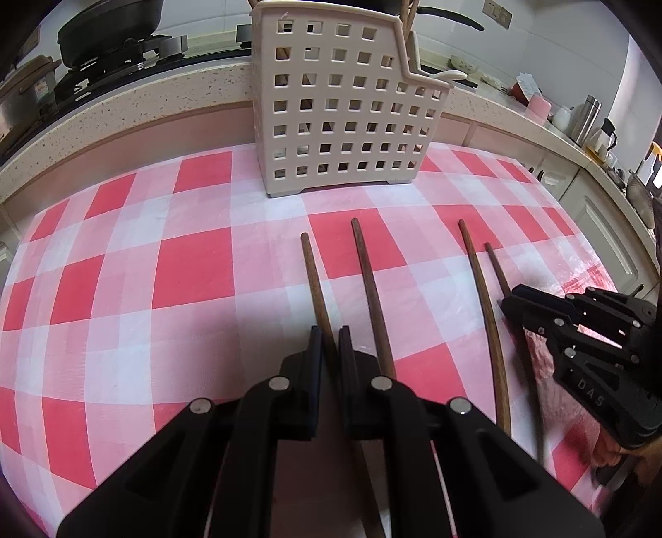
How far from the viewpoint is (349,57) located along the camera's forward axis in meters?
0.114

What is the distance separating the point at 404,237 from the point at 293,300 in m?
0.095

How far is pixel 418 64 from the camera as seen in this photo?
0.165 meters

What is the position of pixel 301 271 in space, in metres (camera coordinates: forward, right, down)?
(0.156, -0.018, -0.001)

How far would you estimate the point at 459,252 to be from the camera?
18.3 cm

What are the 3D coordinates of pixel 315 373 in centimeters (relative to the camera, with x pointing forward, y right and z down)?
(8.7, -0.5, 3.6)

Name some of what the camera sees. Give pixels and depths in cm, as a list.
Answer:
- checked cloth [124,290]: 13.1 cm
- basket [344,112]: 14.9 cm

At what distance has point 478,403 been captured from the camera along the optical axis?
0.380 ft

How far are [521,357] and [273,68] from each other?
243 mm

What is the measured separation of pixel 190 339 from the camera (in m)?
0.122

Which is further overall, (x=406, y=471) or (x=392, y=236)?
(x=392, y=236)

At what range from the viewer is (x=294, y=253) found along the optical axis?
16.4 cm

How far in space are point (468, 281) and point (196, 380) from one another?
0.186m

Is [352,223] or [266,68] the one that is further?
[352,223]

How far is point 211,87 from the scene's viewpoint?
16.2 centimetres

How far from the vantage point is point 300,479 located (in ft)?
0.290

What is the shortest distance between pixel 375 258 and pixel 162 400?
15.6 centimetres
